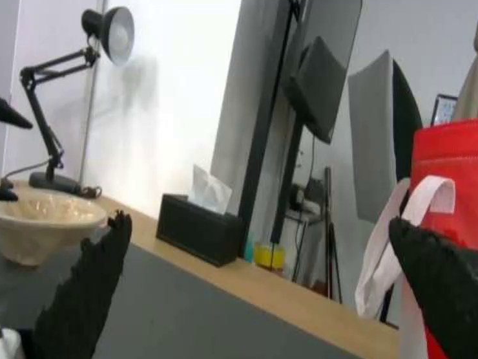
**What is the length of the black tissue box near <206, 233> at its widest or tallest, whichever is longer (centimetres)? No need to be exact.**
23 cm

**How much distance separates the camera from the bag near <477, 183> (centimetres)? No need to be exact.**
23 cm

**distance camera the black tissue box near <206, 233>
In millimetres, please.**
806 mm

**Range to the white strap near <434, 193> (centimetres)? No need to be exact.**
25 cm

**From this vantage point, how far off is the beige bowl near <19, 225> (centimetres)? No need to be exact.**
46 cm

